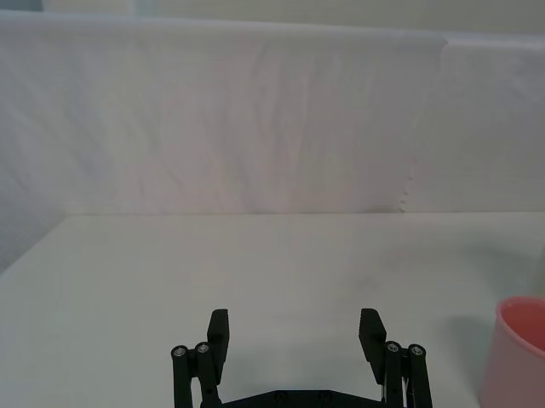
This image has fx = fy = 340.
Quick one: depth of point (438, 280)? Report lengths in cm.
43.4 centimeters

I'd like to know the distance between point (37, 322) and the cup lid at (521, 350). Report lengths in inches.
17.2 inches

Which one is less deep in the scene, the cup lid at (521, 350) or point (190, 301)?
the cup lid at (521, 350)

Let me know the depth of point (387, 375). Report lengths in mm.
131 millimeters

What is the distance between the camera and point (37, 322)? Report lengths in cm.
35.1 centimeters

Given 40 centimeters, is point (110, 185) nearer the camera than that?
no

